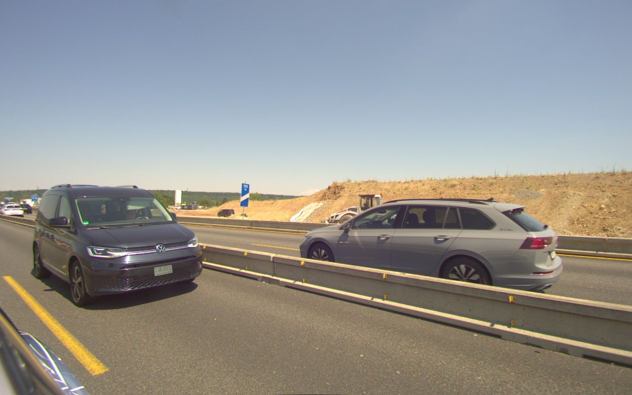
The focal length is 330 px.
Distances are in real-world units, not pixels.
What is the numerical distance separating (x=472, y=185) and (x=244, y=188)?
29078 millimetres

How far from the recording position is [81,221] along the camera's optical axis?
20.7ft

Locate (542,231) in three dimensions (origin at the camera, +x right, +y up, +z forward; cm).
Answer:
(294, -43, 417)

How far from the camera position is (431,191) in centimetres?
4064

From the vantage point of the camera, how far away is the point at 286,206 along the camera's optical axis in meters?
76.1

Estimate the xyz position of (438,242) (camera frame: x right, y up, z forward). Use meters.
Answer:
(1.92, -0.67, 4.92)

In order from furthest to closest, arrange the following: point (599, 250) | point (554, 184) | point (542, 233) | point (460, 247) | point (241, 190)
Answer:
point (554, 184), point (241, 190), point (460, 247), point (542, 233), point (599, 250)

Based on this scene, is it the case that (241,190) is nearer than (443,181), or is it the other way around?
(241,190)

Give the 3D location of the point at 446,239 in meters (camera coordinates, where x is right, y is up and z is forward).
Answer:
(1.98, -0.61, 4.79)

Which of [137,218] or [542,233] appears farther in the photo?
[137,218]

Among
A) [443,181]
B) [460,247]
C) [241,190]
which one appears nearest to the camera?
[460,247]

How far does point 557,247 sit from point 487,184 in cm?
3745

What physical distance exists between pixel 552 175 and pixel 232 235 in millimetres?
35275

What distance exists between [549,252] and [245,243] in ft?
31.1

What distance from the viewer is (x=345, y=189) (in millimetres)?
50773

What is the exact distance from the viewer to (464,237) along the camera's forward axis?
184 inches

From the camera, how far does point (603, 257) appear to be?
3.76 m

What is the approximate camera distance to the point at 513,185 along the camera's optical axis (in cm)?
3539

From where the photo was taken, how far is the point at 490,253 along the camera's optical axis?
4.43 meters

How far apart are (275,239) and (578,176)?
34559mm

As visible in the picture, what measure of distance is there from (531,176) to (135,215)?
39809 millimetres

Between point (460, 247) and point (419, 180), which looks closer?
point (460, 247)

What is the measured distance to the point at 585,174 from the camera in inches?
1282
